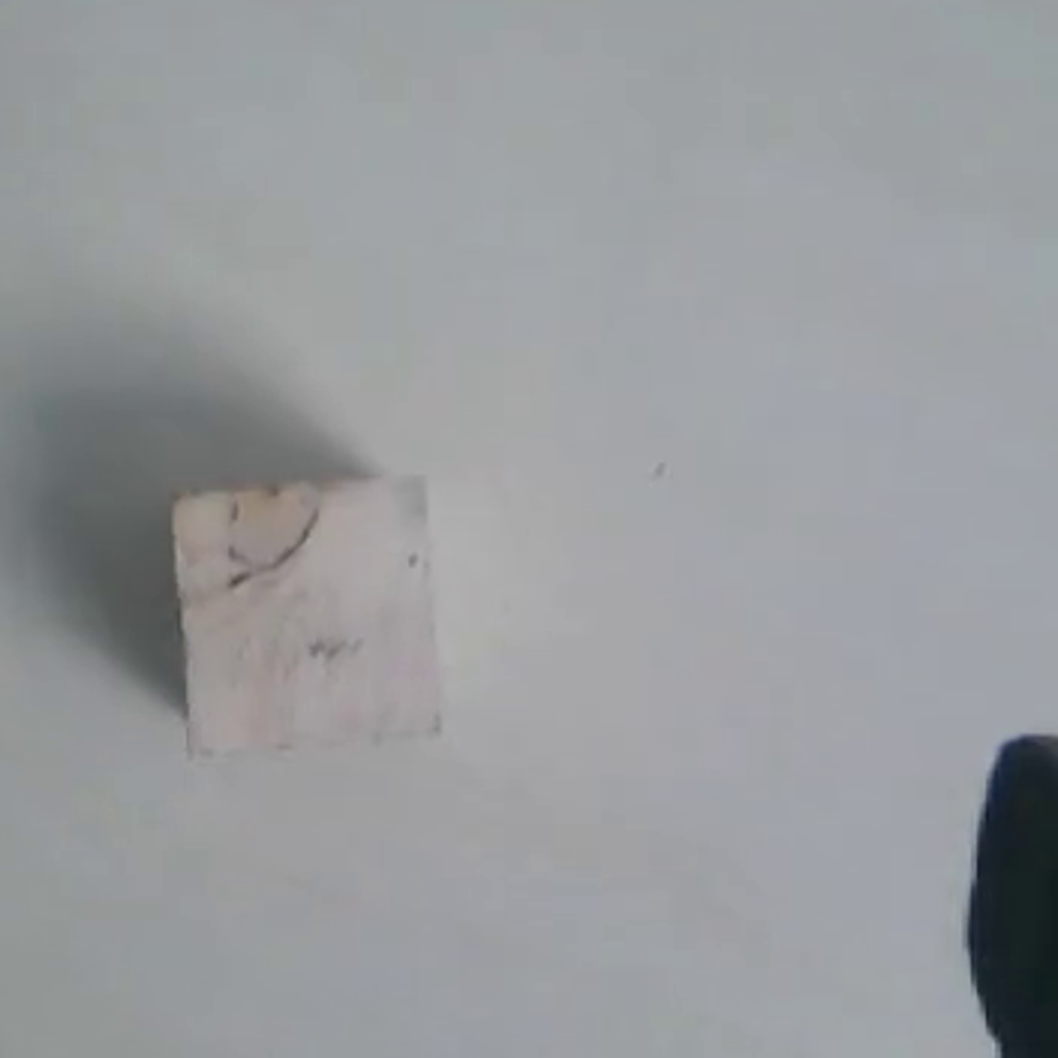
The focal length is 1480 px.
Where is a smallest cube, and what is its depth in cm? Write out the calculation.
Pixel: (311, 611)
Opposite edges: (296, 482), (318, 742)
Size in the image = √((318 - 296)² + (742 - 482)²) = 261 px
True size ≈ 3.9 cm
Distance = focal length · true size / size in the image = 1480 · 3.9 / 261 = 22.1 cm
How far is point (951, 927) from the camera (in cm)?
8.7
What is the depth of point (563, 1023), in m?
0.263
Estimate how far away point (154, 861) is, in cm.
26.0
